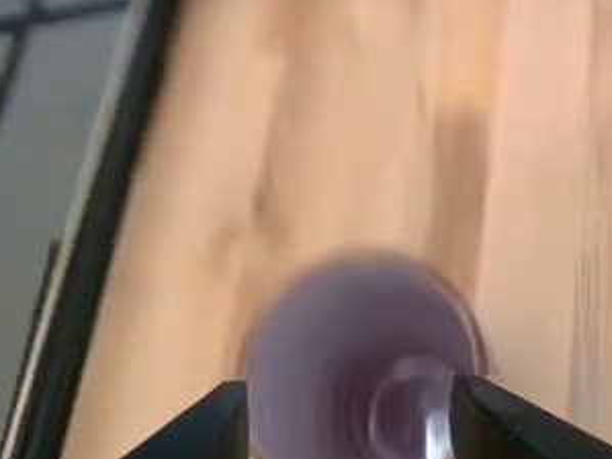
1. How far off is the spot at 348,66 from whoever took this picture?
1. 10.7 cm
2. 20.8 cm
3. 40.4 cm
3
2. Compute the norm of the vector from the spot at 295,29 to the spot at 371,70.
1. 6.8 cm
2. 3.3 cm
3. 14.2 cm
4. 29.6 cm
1
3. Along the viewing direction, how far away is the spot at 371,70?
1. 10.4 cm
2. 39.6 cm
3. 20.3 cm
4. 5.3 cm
2
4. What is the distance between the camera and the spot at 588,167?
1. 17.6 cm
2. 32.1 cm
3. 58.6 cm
2
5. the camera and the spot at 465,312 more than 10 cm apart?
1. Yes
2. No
1
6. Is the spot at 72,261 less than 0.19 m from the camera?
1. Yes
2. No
2
